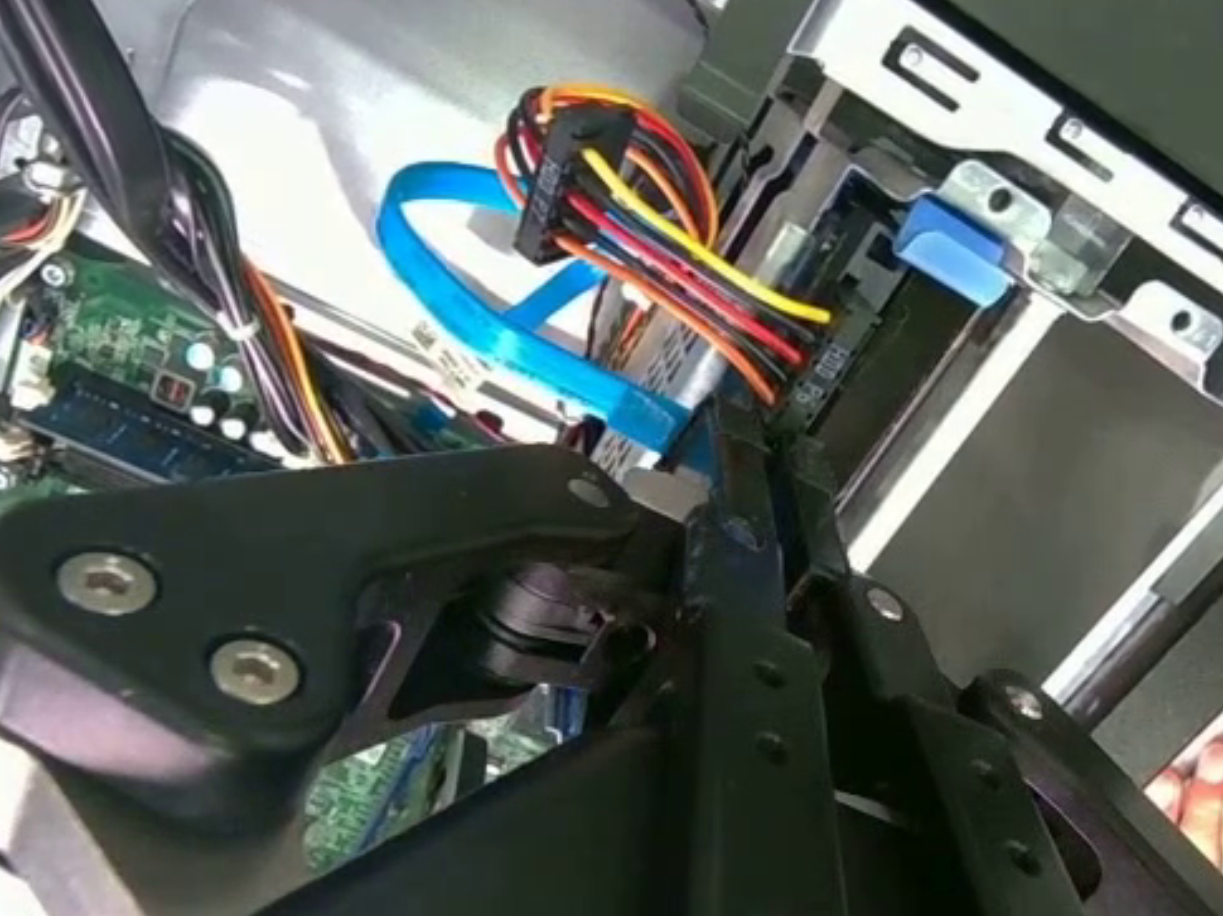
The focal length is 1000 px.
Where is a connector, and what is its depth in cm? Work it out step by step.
Location: (578, 129)
Endpoints: (543, 262), (599, 106)
Size in the image = sqrt((599 - 543)^2 + (262 - 106)^2) = 166 px
Actual size: about 2.5 cm
Depth = focal length * actual size / size in the image = 1000 * 2.5 / 166 = 15.1 cm
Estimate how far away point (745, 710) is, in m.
0.09
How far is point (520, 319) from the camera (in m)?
0.24
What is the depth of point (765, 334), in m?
0.15
